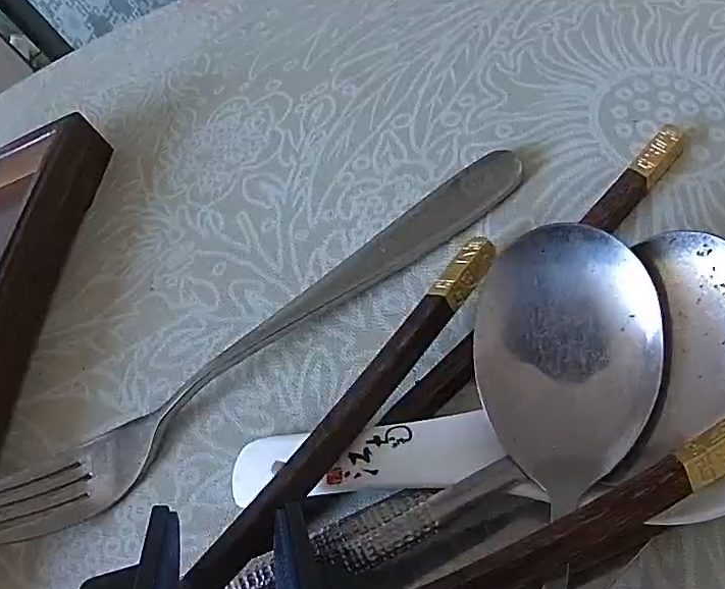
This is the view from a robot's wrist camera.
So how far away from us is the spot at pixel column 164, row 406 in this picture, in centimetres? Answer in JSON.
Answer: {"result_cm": 17.3}
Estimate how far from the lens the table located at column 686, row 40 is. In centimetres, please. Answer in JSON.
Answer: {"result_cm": 18.4}
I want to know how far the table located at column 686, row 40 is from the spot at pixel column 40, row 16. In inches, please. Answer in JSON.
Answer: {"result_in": 37.3}
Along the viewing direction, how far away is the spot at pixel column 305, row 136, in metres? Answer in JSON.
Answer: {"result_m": 0.223}
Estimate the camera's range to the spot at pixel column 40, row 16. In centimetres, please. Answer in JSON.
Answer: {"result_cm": 82.3}
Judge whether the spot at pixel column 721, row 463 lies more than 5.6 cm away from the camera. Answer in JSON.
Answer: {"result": true}
